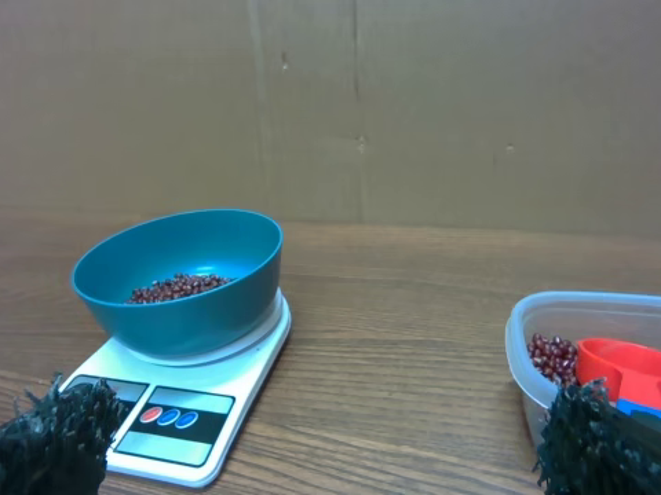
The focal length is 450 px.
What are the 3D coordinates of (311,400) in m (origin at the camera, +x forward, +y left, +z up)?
(0.346, 0.014, -0.119)

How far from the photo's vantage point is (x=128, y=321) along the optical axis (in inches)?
11.94

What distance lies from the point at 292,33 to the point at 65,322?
17.17 inches

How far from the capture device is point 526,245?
0.554 meters

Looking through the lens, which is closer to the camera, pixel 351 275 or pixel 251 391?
pixel 251 391

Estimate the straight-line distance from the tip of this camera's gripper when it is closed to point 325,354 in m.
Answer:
0.307

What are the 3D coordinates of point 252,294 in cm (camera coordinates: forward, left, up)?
(33.2, 5.7, -3.5)

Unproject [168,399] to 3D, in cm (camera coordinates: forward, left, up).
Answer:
(33.0, 11.9, -11.2)

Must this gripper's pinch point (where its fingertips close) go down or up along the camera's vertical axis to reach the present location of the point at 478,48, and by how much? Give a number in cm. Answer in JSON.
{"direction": "up", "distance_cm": 26.9}

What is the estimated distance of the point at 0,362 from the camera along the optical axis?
41.9 cm

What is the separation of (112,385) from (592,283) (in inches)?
18.27

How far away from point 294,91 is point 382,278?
0.940 feet

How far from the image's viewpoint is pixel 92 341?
0.437 m

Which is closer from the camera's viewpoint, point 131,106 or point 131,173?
point 131,106

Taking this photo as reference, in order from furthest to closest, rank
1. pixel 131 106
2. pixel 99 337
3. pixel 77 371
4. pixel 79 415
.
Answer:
pixel 131 106 > pixel 99 337 > pixel 77 371 > pixel 79 415

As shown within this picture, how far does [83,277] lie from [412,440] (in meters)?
0.281

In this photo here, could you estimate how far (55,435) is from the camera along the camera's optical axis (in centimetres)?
7.4

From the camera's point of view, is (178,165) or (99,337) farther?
(178,165)

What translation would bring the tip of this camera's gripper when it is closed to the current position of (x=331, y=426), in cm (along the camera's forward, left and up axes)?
(22.7, 0.0, -9.5)

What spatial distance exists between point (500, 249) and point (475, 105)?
0.181 meters

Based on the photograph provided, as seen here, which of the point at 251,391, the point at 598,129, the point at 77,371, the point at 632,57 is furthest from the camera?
the point at 598,129

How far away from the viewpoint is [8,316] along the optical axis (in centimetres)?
48.9

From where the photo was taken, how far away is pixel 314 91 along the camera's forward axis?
0.596 meters

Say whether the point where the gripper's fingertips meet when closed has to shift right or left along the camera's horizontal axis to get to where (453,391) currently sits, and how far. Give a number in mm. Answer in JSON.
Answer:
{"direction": "right", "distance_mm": 94}

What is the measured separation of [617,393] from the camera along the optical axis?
245mm

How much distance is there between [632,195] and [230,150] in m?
0.542

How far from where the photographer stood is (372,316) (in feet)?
1.445
